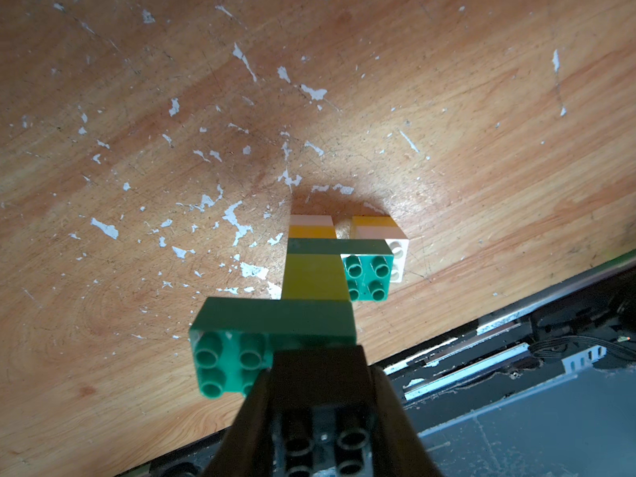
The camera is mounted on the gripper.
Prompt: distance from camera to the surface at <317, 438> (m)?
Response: About 0.083 meters.

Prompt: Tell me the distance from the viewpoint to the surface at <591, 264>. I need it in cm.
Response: 24.6 centimeters from the camera.

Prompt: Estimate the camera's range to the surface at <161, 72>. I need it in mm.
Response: The depth is 161 millimeters.

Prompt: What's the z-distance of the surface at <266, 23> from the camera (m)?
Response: It's 0.155 meters away.

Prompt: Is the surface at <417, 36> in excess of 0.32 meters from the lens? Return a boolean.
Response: false

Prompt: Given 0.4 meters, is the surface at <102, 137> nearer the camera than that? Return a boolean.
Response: true

